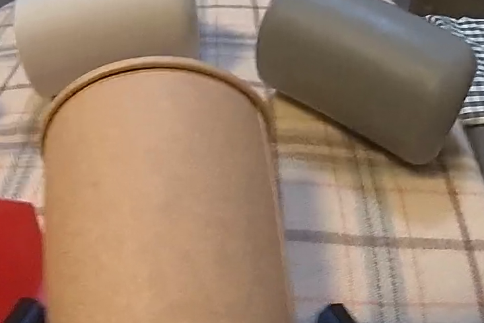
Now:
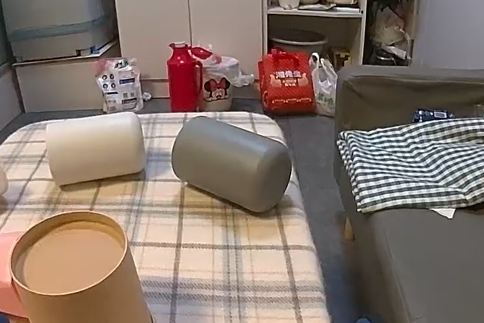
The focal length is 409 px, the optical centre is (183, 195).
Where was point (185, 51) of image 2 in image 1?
out of view
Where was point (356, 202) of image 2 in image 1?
hidden
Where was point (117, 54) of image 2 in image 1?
out of view
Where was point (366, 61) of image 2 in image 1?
out of view
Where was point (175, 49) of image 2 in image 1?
out of view
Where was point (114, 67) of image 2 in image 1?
out of view
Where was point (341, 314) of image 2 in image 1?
hidden
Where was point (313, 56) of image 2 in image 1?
out of view
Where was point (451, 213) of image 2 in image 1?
out of view
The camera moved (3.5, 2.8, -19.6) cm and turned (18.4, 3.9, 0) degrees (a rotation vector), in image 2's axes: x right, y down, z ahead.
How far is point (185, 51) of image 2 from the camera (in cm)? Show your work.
Same point in image 1: out of view, so can't triangulate
Depth by eye ≈ 158.9 cm
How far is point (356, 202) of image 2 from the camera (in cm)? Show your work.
Same point in image 1: hidden, so can't triangulate
Depth by eye ≈ 75.6 cm
